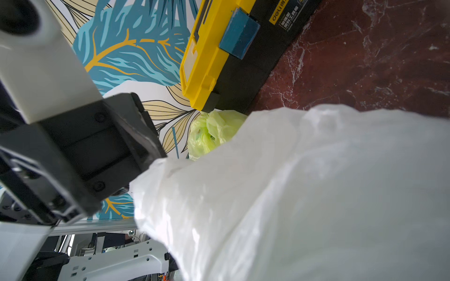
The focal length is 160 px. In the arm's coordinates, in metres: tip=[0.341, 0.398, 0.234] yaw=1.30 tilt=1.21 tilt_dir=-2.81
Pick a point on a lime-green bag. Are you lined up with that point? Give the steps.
Lime-green bag: pixel (214, 127)
Spot straight below the gripper: (362, 220)
Offset right in the image ≈ -0.176 m
Offset up in the image ≈ 0.168 m
Image right, in the arm's axes = (cos(yaw), sin(yaw)) = (cos(1.30), sin(1.30)) = (0.267, 0.964)
Image up, in the arm's axes = (-sin(yaw), cos(yaw)) = (-0.964, 0.267)
Move = offset right · image right + offset up · image up = -0.176 · (0.267, 0.964) + 0.168 · (-0.964, 0.267) = (-0.209, -0.125) m
New position = tip + move = (0.341, 0.398) + (-0.209, -0.125) = (0.132, 0.273) m
Length of the move = √((-0.209)² + (-0.125)²) = 0.244 m
Lined up (within 0.02 m)? 0.244 ≥ 0.02, so no
